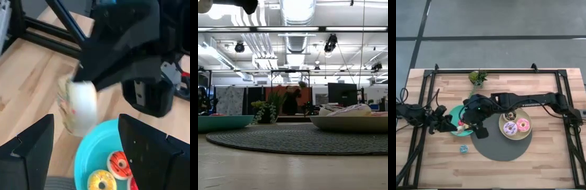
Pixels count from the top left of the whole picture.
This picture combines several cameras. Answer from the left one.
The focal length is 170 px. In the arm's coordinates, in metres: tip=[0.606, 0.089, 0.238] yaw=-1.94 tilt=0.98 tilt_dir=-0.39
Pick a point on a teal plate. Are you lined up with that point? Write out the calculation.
Teal plate: pixel (93, 153)
Spot straight below the gripper: (89, 123)
Error right in the picture ≈ 0.037 m
Error up in the picture ≈ 0.049 m (measured parallel to the ground, though from here the point appears below the landing spot)
Picture right, in the arm's axes = (cos(yaw), sin(yaw)) = (cos(-1.94), sin(-1.94)) = (-0.361, -0.933)
Picture up, in the arm's axes = (-sin(yaw), cos(yaw)) = (0.933, -0.361)
Move = error right * picture right + error up * picture up = 0.037 * (-0.361, -0.933) + 0.049 * (0.933, -0.361) = (0.032, -0.052) m
New position = tip + move = (0.606, 0.089) + (0.032, -0.052) = (0.638, 0.037) m
Length of the move = sqrt(0.032^2 + (-0.052)^2) = 0.061 m
Lined up (within 0.02 m)? 0.061 >= 0.02, so no
